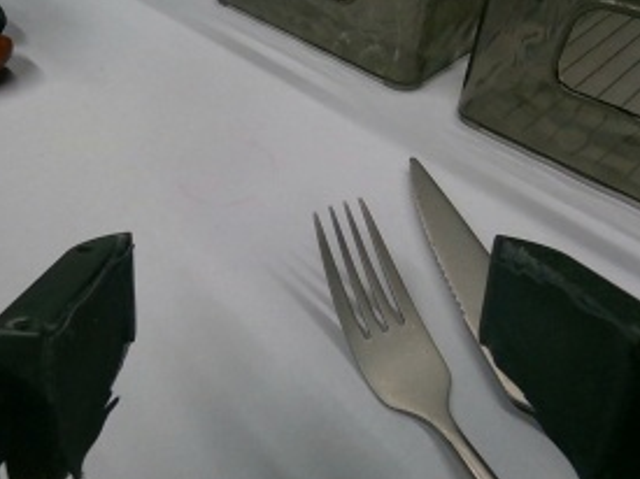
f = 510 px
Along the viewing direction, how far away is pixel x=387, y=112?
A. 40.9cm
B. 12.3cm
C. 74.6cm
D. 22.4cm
D. 22.4cm
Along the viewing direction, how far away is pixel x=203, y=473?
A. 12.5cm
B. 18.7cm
A. 12.5cm
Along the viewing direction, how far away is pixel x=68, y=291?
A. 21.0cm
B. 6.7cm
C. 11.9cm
B. 6.7cm
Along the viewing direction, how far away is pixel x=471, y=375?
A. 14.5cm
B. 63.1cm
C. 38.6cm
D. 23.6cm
A. 14.5cm
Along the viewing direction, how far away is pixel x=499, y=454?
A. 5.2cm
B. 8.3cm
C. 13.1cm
C. 13.1cm
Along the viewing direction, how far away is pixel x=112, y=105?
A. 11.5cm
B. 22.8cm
B. 22.8cm
